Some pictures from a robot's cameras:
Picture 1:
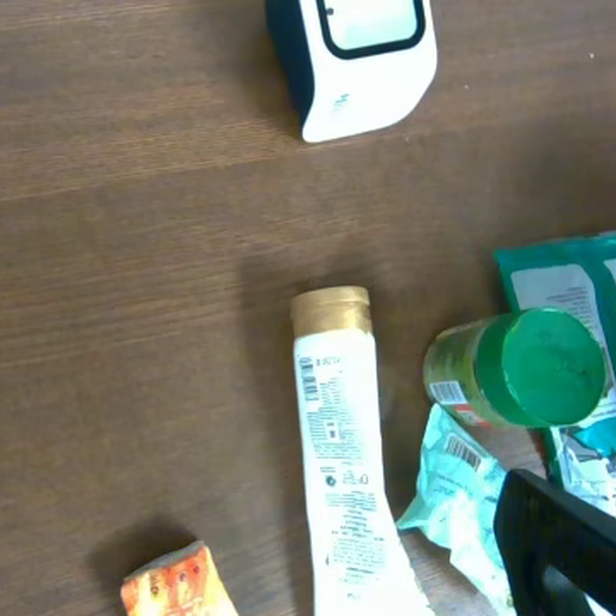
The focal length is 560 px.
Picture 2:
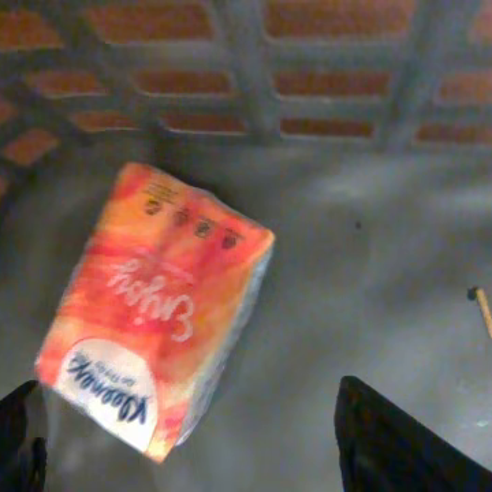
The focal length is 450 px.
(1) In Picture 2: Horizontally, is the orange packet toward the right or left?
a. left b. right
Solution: a. left
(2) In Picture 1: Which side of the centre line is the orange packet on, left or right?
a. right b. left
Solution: b. left
